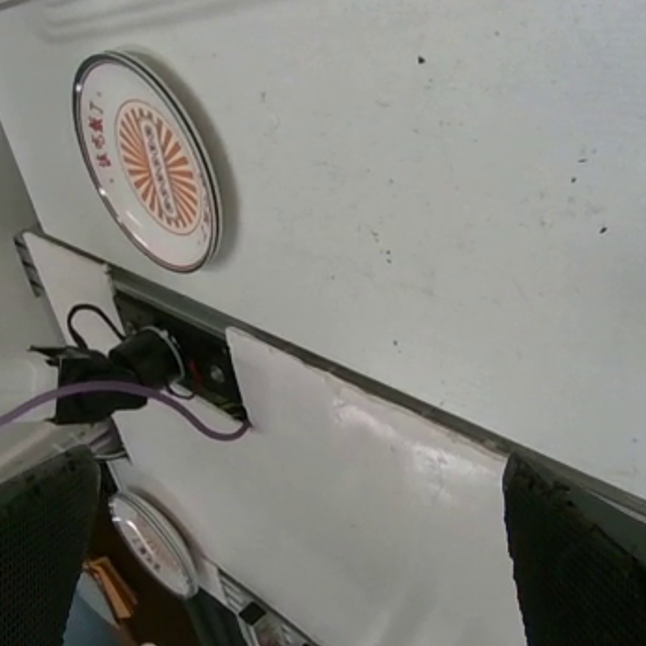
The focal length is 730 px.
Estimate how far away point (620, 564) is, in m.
0.089
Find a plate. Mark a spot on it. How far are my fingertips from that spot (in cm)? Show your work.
Where the fingertips would meet: pixel (297, 464), depth ≈ 14.9 cm
Plate: pixel (144, 148), depth ≈ 59.3 cm
Forward = object depth - fingertip depth = 59.3 - 14.9 = 44.4 cm
Right of the fingertips ≈ -14.4 cm
Down from the fingertips ≈ -20.7 cm
Straight-line distance = √(forward² + right² + down²) = √(44.4² + (-14.4)² + (-20.7)²) = 51.1 cm
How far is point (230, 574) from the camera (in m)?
1.061
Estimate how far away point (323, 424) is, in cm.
63.6
